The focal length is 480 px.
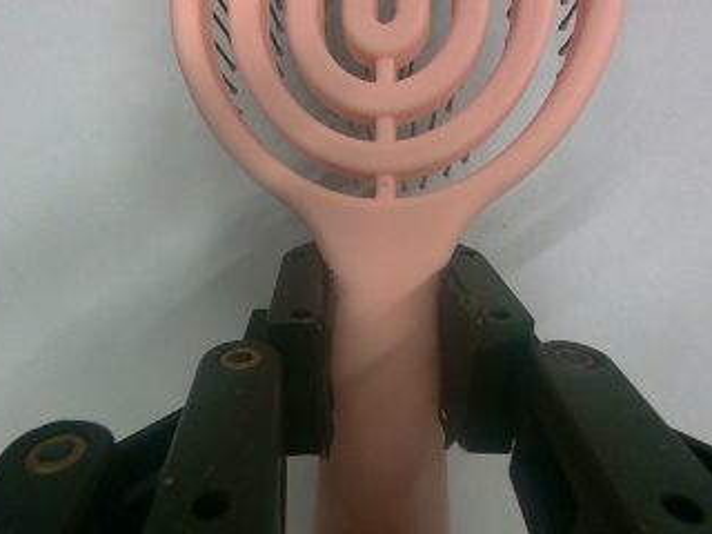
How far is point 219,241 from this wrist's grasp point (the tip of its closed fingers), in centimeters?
4.5

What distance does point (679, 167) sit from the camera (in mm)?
120

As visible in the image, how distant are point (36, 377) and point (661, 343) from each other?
6.34 inches

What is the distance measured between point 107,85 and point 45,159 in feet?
0.09

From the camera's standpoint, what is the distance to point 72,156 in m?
0.13

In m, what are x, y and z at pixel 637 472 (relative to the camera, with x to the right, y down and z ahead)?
(0.026, 0.019, 0.046)

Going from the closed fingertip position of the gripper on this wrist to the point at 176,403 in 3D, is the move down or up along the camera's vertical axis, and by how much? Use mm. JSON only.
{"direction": "down", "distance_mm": 29}

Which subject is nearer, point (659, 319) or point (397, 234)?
point (397, 234)

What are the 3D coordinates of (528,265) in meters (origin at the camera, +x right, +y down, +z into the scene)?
(0.042, 0.000, 0.121)

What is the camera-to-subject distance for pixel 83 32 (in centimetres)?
13.1

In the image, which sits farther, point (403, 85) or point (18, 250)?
point (18, 250)

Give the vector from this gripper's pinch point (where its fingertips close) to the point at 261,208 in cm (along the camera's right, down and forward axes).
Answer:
(-2.9, -2.3, 1.2)

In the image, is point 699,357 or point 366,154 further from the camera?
point 699,357

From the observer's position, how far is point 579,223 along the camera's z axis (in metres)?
0.12

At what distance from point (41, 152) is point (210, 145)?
0.05m

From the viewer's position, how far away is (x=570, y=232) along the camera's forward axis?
0.12m

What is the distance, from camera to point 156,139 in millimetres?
128

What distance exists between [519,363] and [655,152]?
0.09m

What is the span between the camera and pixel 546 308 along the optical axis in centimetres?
12.0

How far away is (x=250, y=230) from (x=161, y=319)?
0.110ft

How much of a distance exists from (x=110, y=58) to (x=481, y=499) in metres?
0.15

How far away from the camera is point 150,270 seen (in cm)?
12.7

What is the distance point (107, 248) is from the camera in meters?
0.13

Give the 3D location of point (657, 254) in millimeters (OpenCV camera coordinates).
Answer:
(73, -3, 119)

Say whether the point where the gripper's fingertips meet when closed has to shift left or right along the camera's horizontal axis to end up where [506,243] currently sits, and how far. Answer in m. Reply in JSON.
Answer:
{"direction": "right", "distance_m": 0.033}
